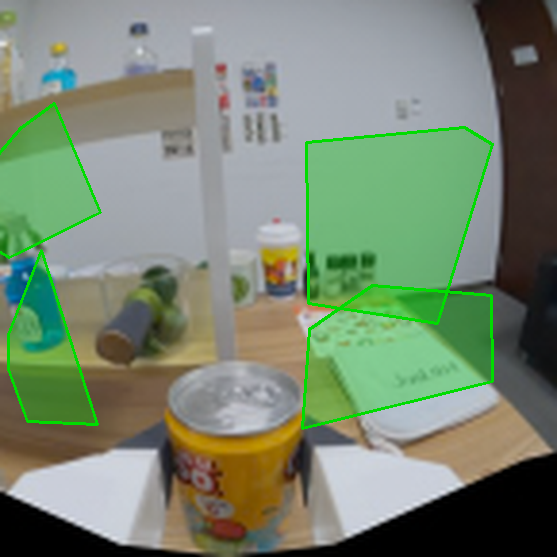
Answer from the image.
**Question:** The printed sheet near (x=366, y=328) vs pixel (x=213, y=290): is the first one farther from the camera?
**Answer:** Yep

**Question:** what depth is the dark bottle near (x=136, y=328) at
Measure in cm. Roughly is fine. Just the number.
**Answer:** 15

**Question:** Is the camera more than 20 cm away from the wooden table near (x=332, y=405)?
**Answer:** Yep

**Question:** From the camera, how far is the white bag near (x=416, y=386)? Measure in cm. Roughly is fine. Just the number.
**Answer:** 38

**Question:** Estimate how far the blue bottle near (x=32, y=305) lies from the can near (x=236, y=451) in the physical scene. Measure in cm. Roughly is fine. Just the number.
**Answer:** 18

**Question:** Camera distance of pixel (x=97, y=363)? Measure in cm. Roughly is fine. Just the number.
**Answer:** 19

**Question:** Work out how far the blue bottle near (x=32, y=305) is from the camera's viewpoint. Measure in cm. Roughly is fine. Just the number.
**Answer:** 18

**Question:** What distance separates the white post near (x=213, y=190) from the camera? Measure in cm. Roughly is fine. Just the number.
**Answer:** 16

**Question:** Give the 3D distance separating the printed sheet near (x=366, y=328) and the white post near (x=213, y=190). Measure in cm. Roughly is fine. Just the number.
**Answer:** 46

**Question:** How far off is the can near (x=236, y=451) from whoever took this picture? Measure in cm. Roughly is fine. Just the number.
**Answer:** 9

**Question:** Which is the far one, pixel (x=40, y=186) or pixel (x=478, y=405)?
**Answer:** pixel (x=40, y=186)

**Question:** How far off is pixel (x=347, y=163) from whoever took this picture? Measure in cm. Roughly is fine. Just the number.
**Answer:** 200

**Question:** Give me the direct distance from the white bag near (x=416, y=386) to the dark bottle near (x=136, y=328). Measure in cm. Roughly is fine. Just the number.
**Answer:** 35

